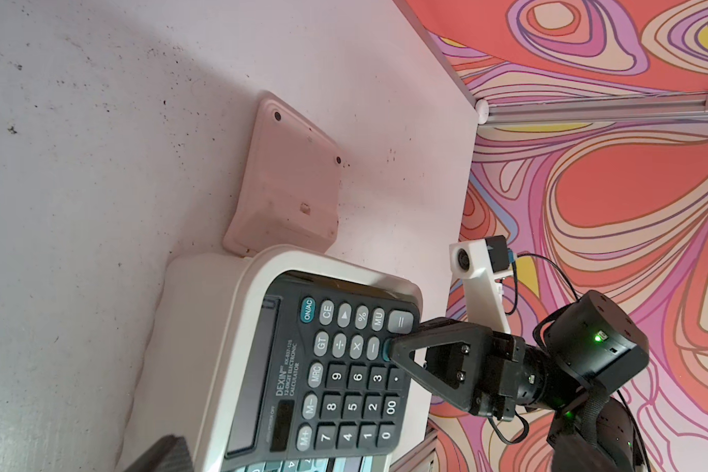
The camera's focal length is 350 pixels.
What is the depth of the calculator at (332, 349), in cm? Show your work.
Physical size ≈ 12.9 cm
Edge pixels: (309, 458), (347, 282)
Apparent size = sqrt((347 - 309)^2 + (458 - 282)^2) = 180 px
Depth = focal length * physical size / apparent size = 350 * 12.9 / 180 = 25.1 cm
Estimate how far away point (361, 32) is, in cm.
43.2
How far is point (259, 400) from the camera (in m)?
0.230
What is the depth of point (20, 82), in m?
0.205
